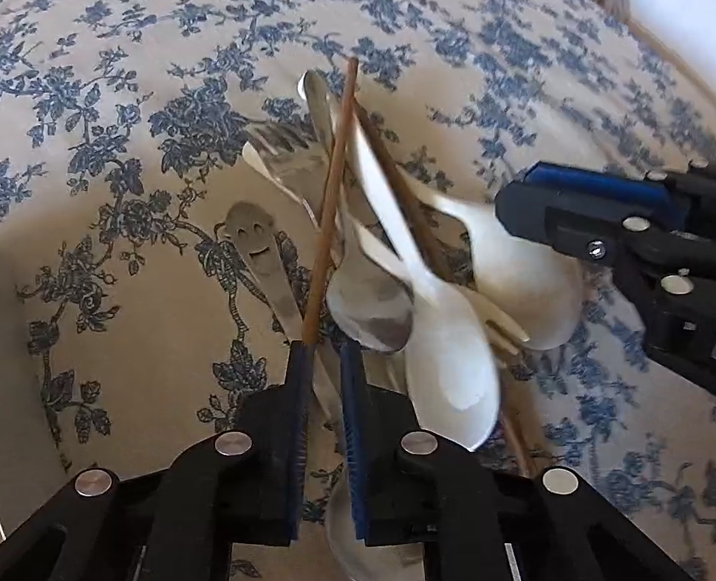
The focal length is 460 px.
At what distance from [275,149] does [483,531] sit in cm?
17.8

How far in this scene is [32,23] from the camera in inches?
9.68

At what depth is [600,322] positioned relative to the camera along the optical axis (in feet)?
0.605

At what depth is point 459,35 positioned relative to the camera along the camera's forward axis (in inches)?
10.95

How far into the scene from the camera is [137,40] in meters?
0.235

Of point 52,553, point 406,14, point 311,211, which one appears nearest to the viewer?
point 52,553

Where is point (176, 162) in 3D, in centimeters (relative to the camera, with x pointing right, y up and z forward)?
(-8.4, 5.9, 19.3)

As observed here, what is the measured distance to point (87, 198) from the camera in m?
0.180

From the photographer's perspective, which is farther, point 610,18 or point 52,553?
point 610,18

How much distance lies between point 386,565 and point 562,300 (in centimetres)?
11.7

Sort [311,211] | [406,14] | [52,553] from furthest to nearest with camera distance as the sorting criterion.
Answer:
[406,14], [311,211], [52,553]

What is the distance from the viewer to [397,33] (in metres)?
0.268

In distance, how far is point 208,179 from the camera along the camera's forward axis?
0.627ft

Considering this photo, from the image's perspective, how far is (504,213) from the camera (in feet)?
0.460

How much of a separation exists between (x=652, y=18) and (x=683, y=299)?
1.886 metres

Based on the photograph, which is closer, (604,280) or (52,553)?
(52,553)

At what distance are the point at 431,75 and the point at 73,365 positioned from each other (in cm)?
24.3

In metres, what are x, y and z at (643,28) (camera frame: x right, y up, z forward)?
(1.152, 0.976, 1.298)

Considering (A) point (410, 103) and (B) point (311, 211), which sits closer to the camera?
(B) point (311, 211)

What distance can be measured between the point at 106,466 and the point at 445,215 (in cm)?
17.2

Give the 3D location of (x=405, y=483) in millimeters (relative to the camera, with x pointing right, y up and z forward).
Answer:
(9, -35, 78)

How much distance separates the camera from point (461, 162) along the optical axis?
8.55 inches

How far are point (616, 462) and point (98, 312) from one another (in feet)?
0.707
